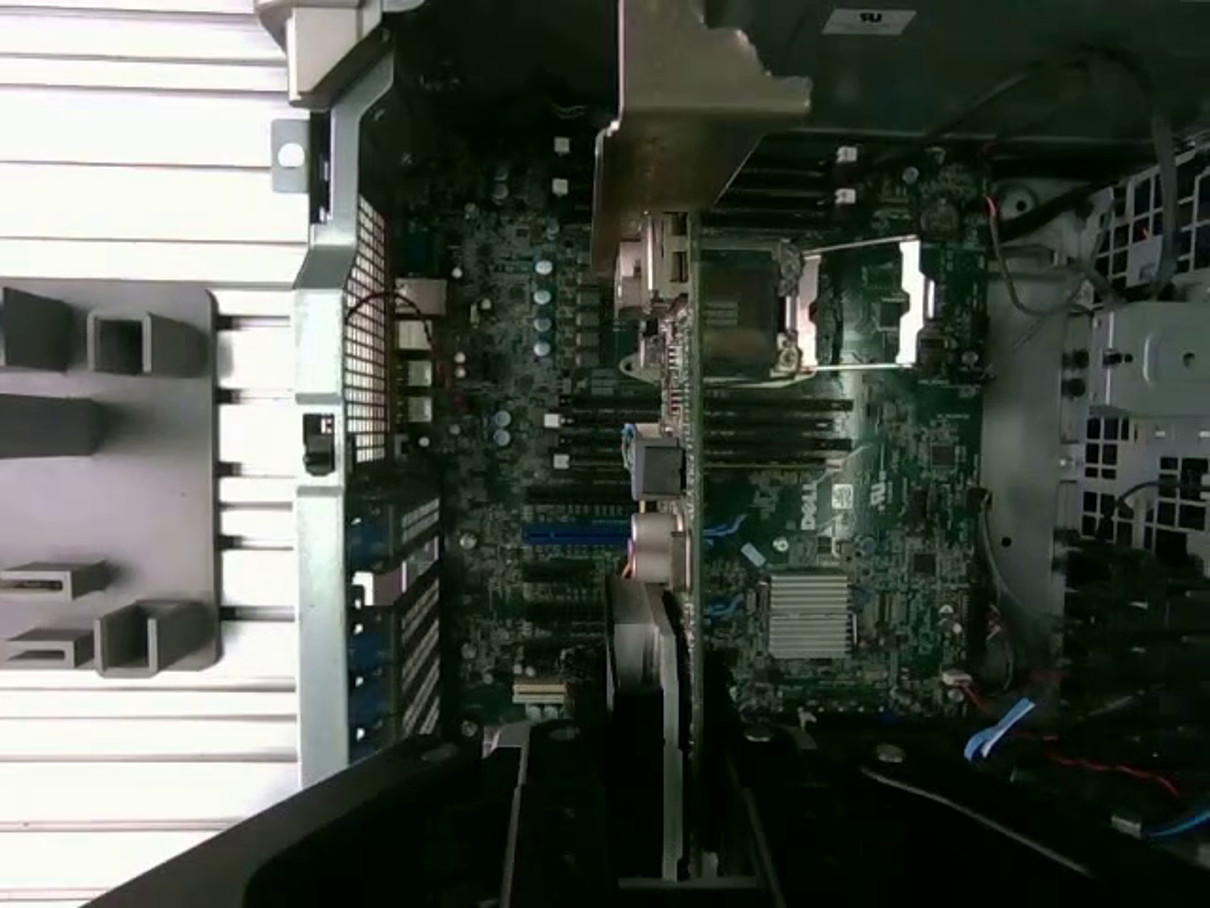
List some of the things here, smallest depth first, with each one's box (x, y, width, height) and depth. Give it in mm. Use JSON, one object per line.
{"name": "blue cable", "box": [964, 698, 72, 64], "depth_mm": 310}
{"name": "silver heat sink", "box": [768, 571, 85, 89], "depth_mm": 394}
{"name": "green motherboard", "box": [395, 144, 592, 581], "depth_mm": 395}

